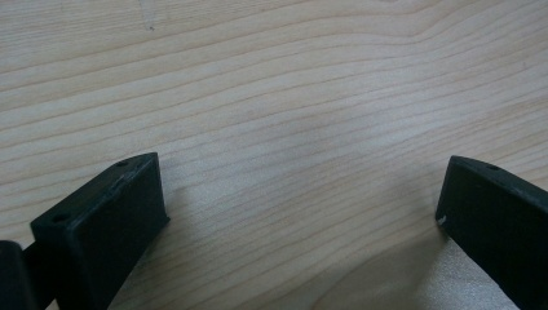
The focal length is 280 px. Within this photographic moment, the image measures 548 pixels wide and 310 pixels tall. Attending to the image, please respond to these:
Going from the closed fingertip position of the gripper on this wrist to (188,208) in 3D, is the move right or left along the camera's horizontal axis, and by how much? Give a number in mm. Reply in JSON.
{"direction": "left", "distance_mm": 40}

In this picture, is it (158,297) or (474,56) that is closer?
(158,297)

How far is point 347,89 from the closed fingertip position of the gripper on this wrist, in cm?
4.1

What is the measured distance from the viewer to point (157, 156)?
8.1cm

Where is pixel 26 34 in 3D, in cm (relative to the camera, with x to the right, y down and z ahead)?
(-11.6, -5.7, 13.1)

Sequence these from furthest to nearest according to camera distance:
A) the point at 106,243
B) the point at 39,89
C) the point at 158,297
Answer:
the point at 39,89 → the point at 158,297 → the point at 106,243

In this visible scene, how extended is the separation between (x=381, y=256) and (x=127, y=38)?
0.14 meters

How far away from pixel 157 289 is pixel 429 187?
9.9 centimetres

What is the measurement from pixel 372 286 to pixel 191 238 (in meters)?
0.06

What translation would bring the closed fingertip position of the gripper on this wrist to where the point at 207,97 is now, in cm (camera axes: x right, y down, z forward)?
(-3.7, -3.2, 0.3)

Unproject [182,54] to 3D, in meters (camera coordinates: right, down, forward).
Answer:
(-0.041, -0.045, 0.126)

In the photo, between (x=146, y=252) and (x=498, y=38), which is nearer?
(x=146, y=252)

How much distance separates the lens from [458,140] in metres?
0.11

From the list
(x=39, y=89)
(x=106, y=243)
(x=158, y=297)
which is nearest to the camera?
(x=106, y=243)

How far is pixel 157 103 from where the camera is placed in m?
0.12

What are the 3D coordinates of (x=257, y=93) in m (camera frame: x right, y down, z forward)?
(-0.007, -0.026, 0.117)

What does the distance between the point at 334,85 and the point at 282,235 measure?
0.07 meters

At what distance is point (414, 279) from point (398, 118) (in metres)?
0.06

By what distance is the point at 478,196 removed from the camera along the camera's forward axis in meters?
0.07

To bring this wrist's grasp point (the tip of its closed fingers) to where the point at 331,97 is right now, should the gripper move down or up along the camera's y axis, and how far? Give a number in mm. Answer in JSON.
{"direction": "up", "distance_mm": 31}

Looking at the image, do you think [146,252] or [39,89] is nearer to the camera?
[146,252]

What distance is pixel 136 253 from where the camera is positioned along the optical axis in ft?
0.23

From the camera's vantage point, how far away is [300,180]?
0.335 ft

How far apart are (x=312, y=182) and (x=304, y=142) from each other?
1.6cm

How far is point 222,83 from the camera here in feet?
0.39

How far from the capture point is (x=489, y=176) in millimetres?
69

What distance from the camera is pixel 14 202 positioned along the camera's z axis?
0.10 m
